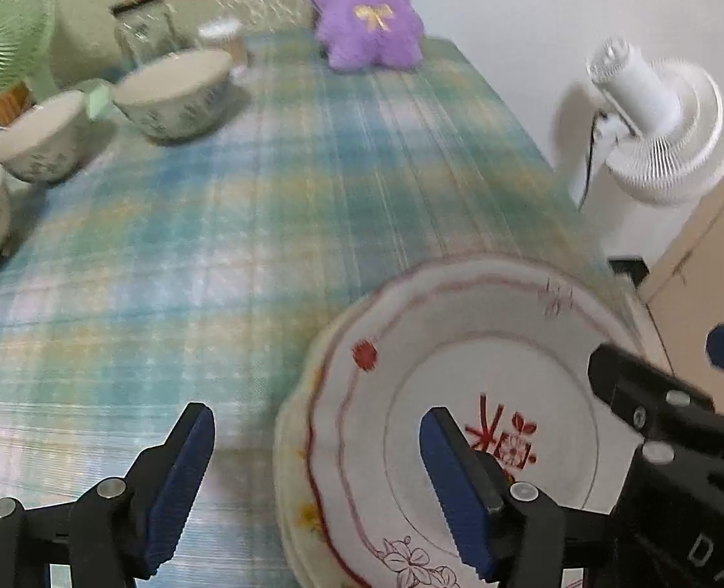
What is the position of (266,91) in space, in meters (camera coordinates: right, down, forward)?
(-0.104, -0.235, 0.406)

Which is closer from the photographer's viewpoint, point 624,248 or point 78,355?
point 78,355

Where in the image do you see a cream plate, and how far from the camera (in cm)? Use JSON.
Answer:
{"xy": [294, 476], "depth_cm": 14.8}

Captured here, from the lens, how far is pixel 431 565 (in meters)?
0.13

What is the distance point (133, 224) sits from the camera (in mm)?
283

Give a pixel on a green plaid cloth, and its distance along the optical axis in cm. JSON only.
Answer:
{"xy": [181, 277], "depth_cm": 25.4}

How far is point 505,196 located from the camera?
308 mm

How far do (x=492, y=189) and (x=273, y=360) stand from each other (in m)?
0.22

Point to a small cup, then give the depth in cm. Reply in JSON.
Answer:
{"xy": [223, 38], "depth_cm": 38.4}

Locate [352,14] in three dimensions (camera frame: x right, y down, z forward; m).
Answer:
(-0.001, -0.332, 0.386)

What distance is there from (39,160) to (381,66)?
40.6 cm

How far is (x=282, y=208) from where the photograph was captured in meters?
0.29

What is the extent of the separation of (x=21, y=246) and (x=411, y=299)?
0.36m

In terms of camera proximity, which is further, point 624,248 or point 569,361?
point 624,248

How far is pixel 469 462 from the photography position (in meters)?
0.09

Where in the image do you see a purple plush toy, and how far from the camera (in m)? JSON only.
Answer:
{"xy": [368, 9], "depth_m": 0.384}

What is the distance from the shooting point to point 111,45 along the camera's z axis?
0.45 m

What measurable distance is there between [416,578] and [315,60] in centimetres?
54.0

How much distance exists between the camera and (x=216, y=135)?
35.4cm

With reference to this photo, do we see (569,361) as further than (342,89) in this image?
No

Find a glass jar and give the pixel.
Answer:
(143, 26)

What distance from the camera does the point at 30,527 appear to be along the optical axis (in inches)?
2.01
